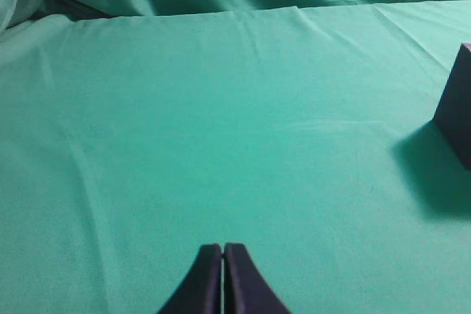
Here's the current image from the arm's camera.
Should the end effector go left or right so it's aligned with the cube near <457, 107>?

Right.

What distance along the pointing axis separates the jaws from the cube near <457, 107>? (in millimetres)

244 mm.

